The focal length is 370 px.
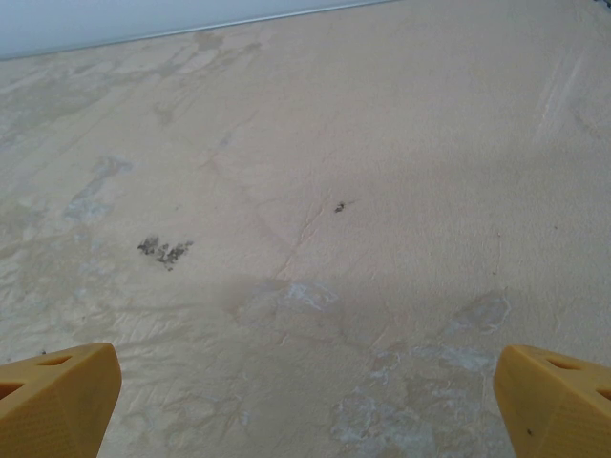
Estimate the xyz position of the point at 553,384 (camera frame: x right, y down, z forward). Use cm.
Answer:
(4.9, 3.1, 7.3)

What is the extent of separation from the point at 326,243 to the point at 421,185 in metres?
0.065

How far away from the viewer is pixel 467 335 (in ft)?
0.513

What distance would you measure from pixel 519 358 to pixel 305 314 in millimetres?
101

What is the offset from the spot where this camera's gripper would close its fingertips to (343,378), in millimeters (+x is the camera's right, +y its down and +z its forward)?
(14, 26, 59)

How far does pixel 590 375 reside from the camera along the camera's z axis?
7.4cm

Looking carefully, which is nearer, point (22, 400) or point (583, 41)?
point (22, 400)

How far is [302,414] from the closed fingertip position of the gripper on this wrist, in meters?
0.065

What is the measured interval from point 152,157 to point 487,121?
0.224m

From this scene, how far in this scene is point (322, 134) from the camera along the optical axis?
0.249 m

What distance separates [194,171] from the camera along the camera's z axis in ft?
0.799

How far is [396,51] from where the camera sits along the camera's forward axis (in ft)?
0.988

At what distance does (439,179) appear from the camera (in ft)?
0.692

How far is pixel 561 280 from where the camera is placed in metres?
0.165

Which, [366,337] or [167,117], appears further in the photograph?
[167,117]

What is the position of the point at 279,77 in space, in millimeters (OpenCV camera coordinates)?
(-22, -121, 299)

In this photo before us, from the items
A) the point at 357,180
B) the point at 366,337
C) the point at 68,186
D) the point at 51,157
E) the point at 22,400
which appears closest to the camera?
the point at 22,400

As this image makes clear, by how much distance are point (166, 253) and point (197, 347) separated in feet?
0.199

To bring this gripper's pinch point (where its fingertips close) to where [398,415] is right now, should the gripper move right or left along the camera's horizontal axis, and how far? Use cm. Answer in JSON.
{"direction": "right", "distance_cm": 3.4}

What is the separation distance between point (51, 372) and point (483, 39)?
343 mm

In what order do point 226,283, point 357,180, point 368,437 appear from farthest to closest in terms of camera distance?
point 357,180 > point 226,283 > point 368,437

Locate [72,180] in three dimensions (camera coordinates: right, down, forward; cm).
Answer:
(-16.2, -3.2, 25.5)

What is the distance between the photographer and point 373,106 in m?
0.260

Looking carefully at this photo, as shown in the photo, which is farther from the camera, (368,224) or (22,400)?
(368,224)

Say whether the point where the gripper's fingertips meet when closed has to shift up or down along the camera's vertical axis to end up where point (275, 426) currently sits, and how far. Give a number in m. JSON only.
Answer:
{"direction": "down", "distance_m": 0.042}

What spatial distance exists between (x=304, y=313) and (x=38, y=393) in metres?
0.115

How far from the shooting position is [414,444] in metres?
0.135
